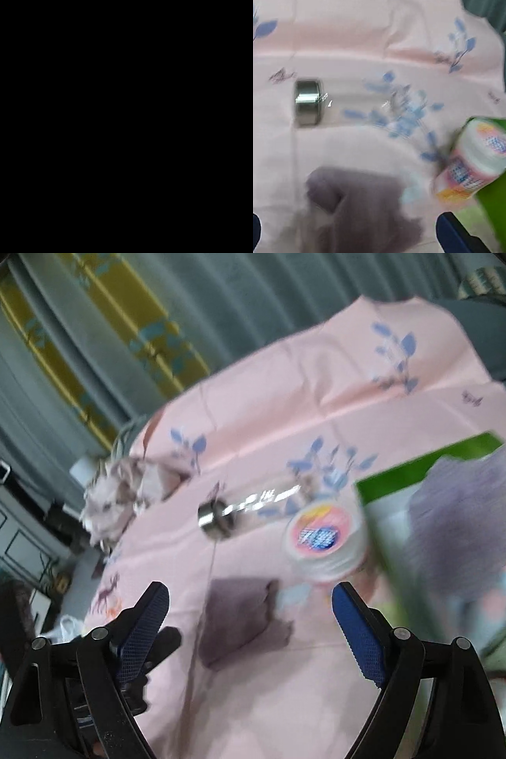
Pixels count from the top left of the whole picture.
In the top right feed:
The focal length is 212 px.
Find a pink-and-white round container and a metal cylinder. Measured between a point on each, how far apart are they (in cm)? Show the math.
Pink-and-white round container: pixel (474, 159), depth: about 17.8 cm
Metal cylinder: pixel (309, 102), depth: about 25.6 cm
Offset across the image: about 18.4 cm
Depth offset = 25.6 - 17.8 = 7.8 cm
Straight-line distance = sqrt(offset across the image^2 + depth offset^2) = sqrt(18.4^2 + 7.8^2) = 20.0 cm
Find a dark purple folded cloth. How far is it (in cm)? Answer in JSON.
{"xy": [360, 222], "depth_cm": 17.6}
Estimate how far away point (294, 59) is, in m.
0.432
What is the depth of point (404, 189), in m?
0.250
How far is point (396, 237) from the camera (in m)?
0.187
